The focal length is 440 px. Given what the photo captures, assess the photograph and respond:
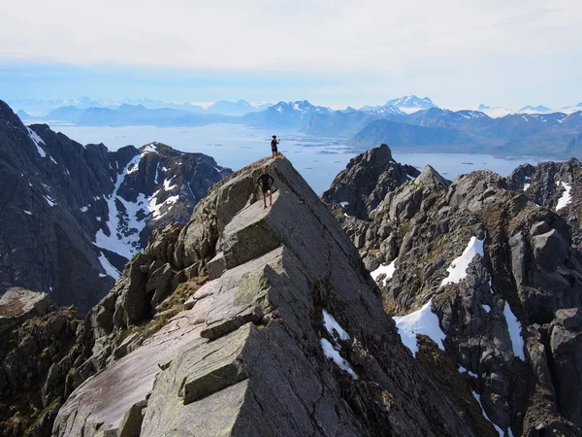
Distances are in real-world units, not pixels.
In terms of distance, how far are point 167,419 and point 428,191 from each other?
65345mm

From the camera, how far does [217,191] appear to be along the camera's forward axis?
100ft

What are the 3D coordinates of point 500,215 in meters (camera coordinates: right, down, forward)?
(27.06, -0.44, 56.53)

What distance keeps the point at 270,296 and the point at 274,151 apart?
628 inches

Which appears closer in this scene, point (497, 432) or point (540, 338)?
point (497, 432)

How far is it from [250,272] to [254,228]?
13.5 ft

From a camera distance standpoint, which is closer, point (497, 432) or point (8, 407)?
point (8, 407)

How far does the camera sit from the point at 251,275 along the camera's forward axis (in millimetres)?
17516

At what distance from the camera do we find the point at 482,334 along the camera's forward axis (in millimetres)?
45188

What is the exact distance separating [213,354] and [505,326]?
1647 inches

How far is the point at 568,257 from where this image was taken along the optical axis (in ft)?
177

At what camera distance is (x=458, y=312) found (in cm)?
4728

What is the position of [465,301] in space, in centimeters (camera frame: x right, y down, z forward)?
(1888, 899, 4734)

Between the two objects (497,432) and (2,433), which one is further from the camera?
(497,432)

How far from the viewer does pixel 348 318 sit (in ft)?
74.4

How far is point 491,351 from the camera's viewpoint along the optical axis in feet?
144

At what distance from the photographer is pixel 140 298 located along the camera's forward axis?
28.8 m

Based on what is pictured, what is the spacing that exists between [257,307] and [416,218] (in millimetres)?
55332

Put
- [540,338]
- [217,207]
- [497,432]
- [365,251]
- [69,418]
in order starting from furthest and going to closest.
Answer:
[365,251], [540,338], [497,432], [217,207], [69,418]

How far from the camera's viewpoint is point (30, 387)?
32.6 metres

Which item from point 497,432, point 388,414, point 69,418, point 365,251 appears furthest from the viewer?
point 365,251

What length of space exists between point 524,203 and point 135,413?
55.5 meters

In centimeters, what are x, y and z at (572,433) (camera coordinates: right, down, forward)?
(2444, 1863, 3788)
